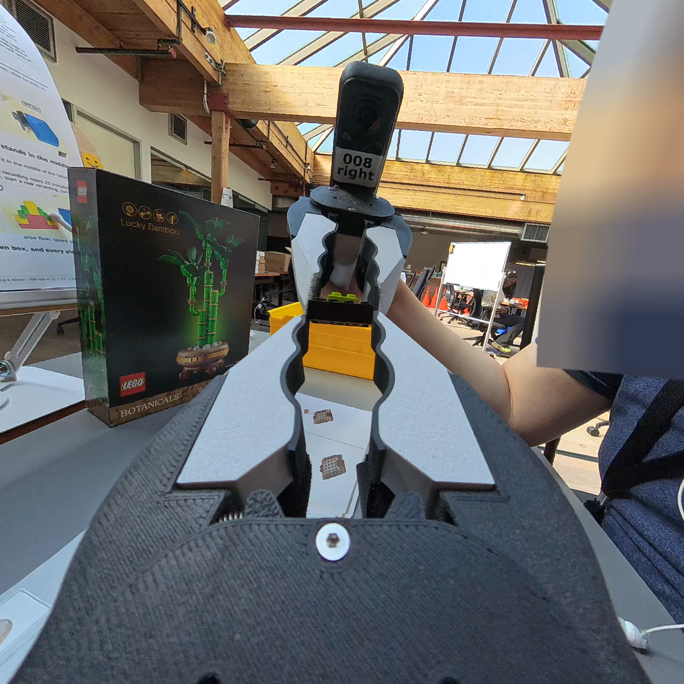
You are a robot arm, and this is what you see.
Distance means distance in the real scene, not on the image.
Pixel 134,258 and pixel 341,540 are 34.2 centimetres apart.
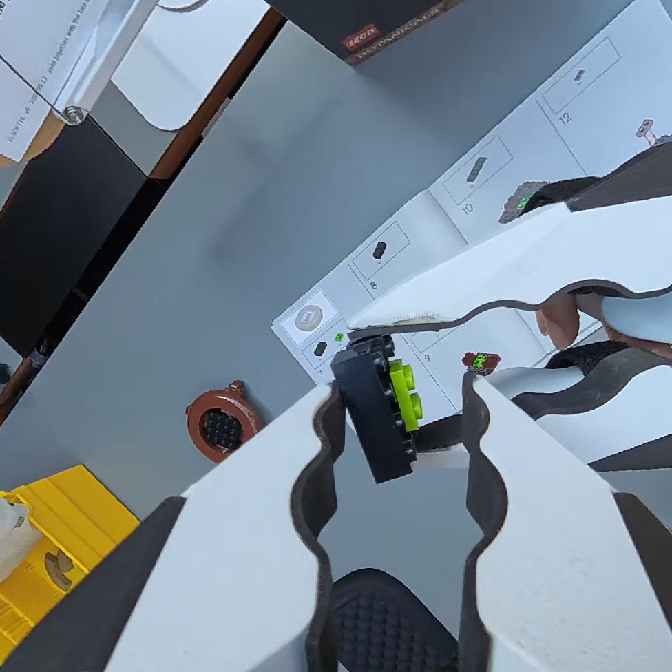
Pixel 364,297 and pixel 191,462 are 26.9 centimetres apart.
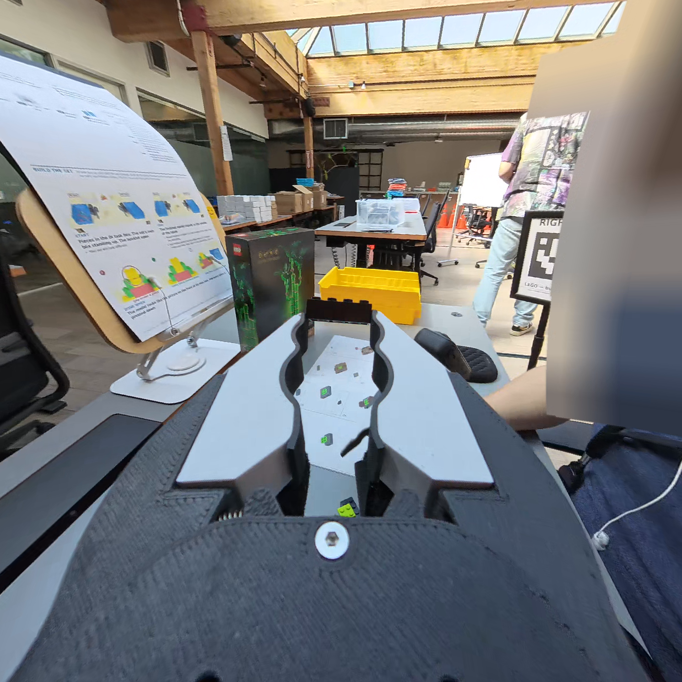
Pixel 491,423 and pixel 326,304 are 8.8 centimetres apart.
